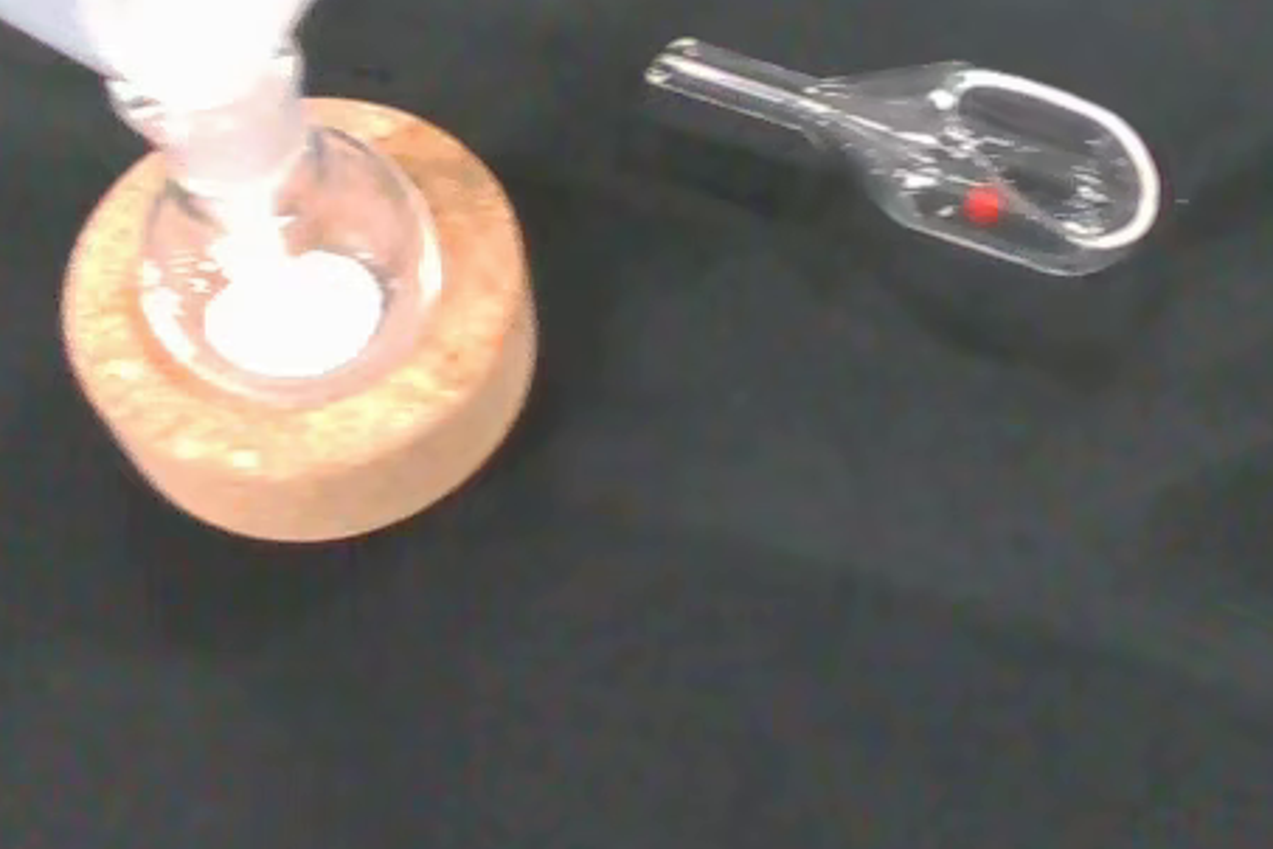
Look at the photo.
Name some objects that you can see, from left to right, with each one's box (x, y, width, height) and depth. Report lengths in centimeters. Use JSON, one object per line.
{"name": "cork ring stand", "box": [62, 101, 475, 442], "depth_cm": 29.3}
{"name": "clear glass scoop", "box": [646, 39, 515, 237], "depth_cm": 34.9}

